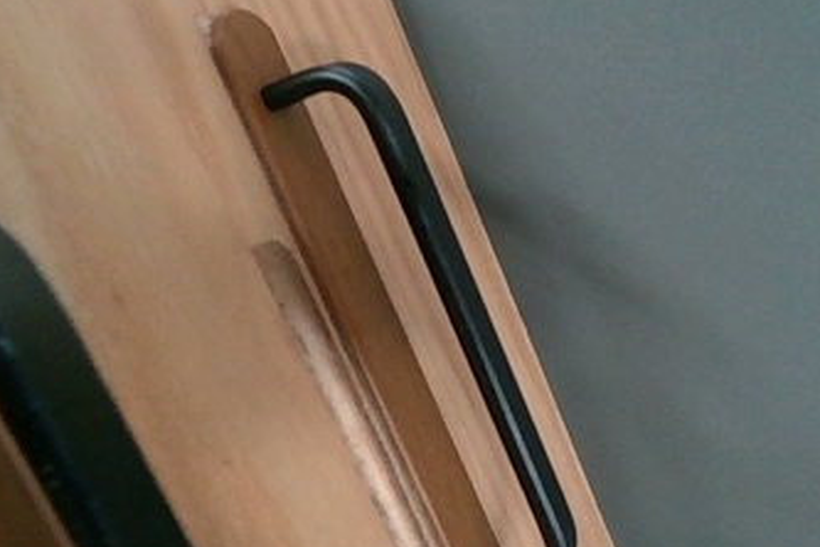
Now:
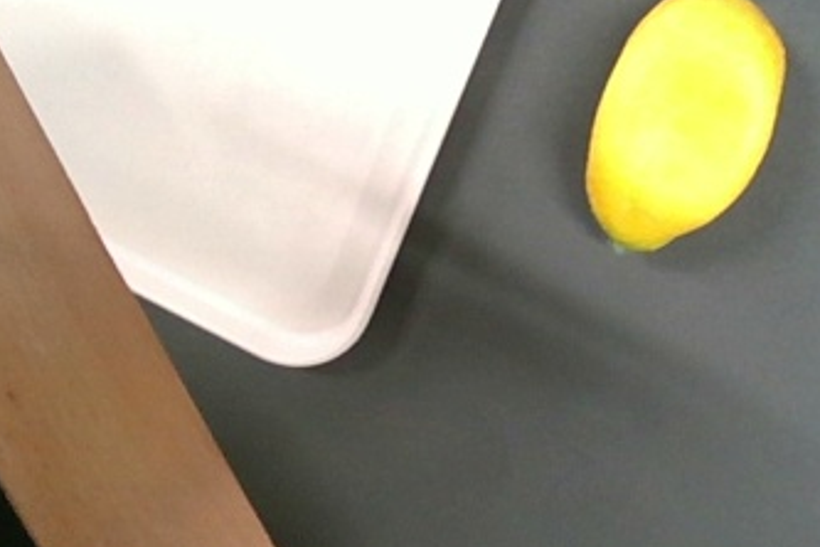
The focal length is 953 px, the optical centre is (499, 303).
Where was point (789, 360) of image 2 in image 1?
out of view
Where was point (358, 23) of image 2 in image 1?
out of view
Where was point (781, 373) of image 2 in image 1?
out of view
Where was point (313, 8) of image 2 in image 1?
out of view
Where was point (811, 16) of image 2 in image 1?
out of view
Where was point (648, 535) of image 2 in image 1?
out of view
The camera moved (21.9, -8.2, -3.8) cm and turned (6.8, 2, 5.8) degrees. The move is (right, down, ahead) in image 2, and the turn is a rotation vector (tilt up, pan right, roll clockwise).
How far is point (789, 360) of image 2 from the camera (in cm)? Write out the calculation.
In image 1: out of view, so can't triangulate
Depth by eye ≈ 33.7 cm
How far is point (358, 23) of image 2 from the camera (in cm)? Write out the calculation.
In image 1: out of view, so can't triangulate
Depth by eye ≈ 33.3 cm
